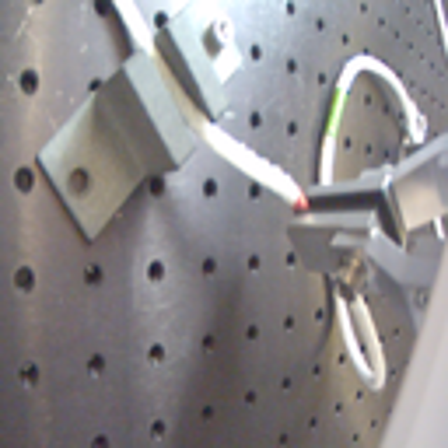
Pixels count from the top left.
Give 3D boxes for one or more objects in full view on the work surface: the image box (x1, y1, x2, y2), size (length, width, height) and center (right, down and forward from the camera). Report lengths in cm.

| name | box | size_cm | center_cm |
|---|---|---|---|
| gray metal bracket | [38, 52, 192, 242] | [3.5, 2.9, 2.8] | [-3.5, -1.7, 11.0] |

